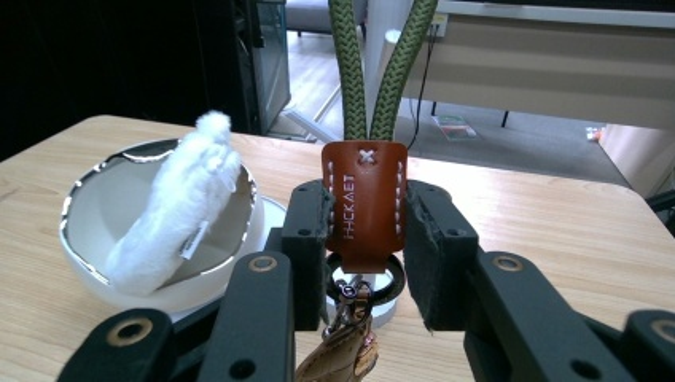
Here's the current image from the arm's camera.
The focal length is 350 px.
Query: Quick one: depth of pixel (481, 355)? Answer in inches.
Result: 2.7 in
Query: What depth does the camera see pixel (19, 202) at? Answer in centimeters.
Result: 38.6 cm
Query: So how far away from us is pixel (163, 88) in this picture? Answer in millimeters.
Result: 1343 mm
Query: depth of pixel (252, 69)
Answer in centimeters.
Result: 149.9 cm
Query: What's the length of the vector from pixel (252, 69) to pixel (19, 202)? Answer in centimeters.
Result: 123.7 cm
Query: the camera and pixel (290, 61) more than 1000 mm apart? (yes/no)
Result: Yes
